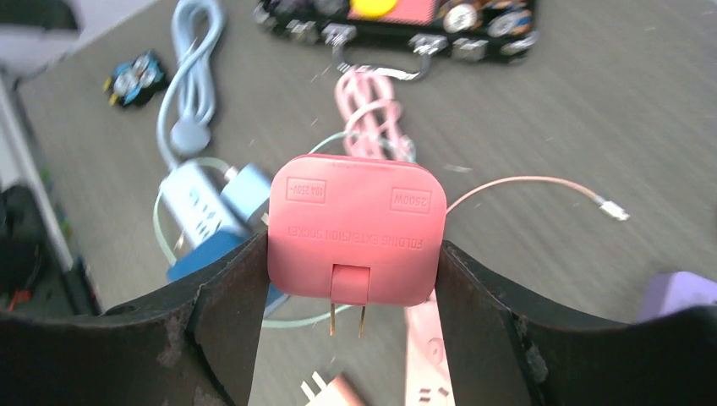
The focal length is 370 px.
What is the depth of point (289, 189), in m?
0.132
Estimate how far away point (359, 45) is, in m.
0.417
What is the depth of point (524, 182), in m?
0.351
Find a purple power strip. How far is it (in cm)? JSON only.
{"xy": [681, 291], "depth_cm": 28.0}
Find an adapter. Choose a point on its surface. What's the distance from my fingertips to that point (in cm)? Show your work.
Where the fingertips would meet: pixel (352, 245), depth ≈ 14.9 cm
Adapter: pixel (357, 213), depth ≈ 13.2 cm
Ahead = object depth - fingertip depth = 13.2 - 14.9 = -1.7 cm
Right of the fingertips ≈ 0.2 cm
Down from the fingertips ≈ -1.3 cm
Straight-line distance = √(ahead² + right² + down²) = √((-1.7)² + 0.2² + (-1.3)²) = 2.1 cm
